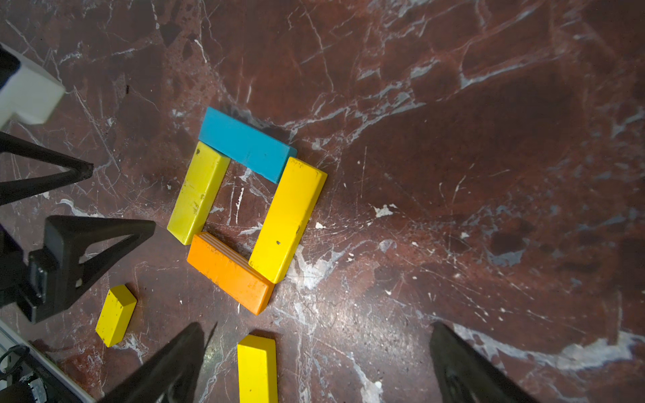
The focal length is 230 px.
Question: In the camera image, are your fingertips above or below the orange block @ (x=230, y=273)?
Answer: The fingertips appear below the orange block @ (x=230, y=273) in the camera image.

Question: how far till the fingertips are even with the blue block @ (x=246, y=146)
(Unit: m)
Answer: Close to 0.123 meters.

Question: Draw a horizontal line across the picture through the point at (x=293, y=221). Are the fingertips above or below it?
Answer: The fingertips appear below the point at (x=293, y=221) in the picture.

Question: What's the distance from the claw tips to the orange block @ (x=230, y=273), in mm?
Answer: Looks like 126 millimeters.

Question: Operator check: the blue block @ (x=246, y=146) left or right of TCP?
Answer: Pretty sure it's left.

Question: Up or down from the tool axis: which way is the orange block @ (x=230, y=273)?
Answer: Shift down.

